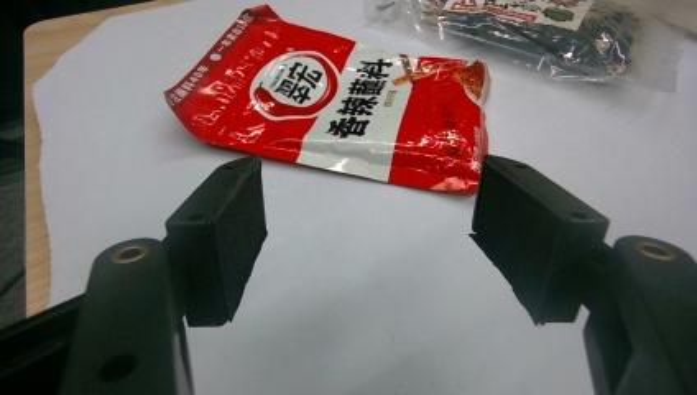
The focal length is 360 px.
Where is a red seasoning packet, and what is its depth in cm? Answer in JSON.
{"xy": [296, 96], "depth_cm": 26.6}
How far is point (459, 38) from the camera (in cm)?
32.4
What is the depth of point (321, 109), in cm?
25.6
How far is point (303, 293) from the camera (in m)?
0.172
